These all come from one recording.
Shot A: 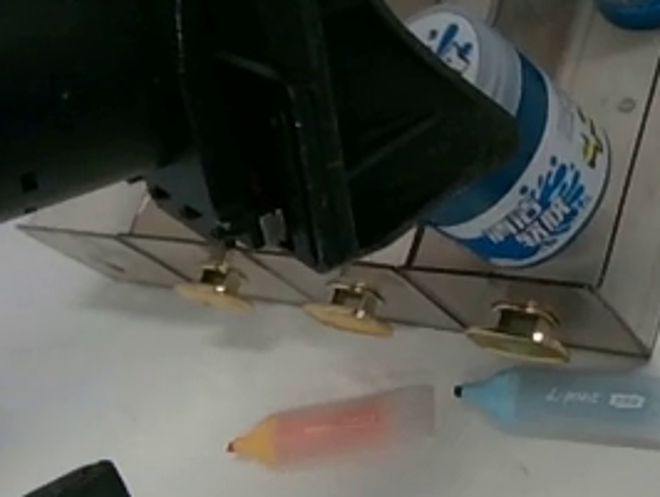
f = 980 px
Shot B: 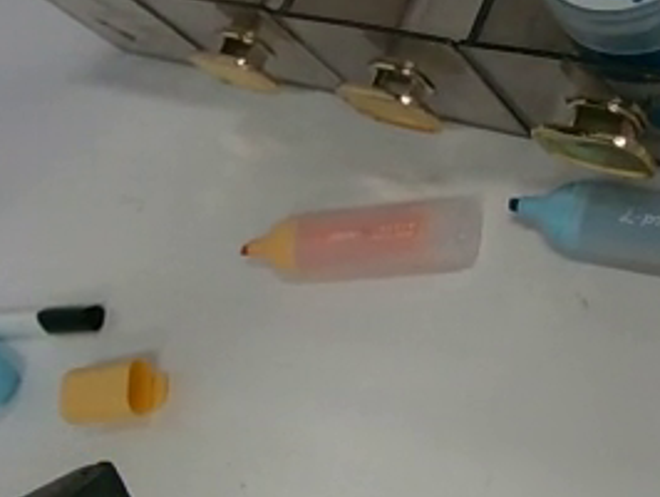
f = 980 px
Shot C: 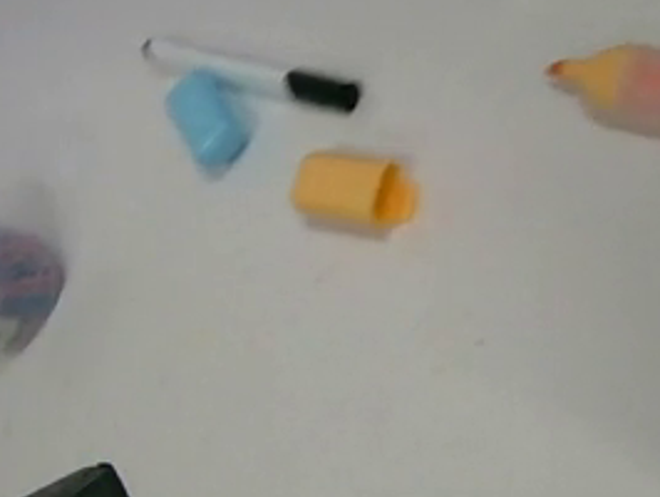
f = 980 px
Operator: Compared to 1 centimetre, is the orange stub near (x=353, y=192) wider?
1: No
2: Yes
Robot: 2: Yes
